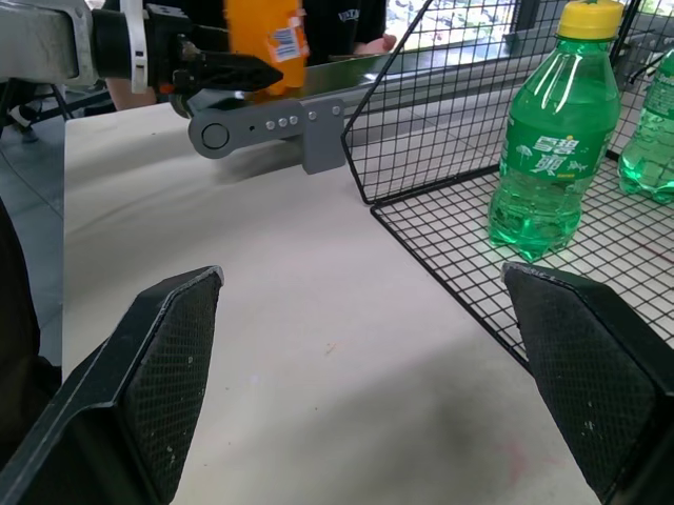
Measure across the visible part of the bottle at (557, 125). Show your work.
True size ≈ 6.0 cm
Opposite edges: (511, 108), (607, 144)
Size in pixels = √((607 − 511)² + (144 − 108)²) = 103 px
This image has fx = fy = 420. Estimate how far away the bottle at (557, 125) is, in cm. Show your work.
Distance from the camera = focal length × true size ÷ size in pixels = 420 × 6.0 ÷ 103 = 24.5 cm
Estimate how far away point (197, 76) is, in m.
0.318
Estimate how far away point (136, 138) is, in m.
0.485
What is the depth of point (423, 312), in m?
0.262
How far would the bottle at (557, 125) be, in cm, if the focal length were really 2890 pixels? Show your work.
Distance from the camera = focal length × true size ÷ size in pixels = 2890 × 6.0 ÷ 103 = 168.3 cm
